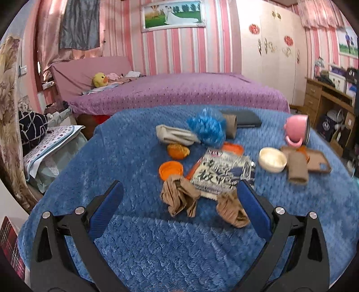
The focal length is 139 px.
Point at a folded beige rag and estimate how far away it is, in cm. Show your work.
Position in the image: (175, 136)
Edges: (155, 132), (199, 142)
Apparent span = √((199 − 155)² + (142 − 132)²) = 45 px
True span ≈ 8.9 cm
Depth = focal length × true span ÷ apparent span = 139 × 8.9 ÷ 45 = 27.5 cm
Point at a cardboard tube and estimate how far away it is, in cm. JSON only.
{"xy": [231, 125], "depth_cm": 28.7}
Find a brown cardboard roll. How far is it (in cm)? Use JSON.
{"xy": [297, 168], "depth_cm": 17.1}
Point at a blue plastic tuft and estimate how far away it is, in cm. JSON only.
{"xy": [208, 129], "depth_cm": 25.4}
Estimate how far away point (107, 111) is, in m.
1.067
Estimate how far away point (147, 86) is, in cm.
116.4
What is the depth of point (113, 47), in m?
2.027
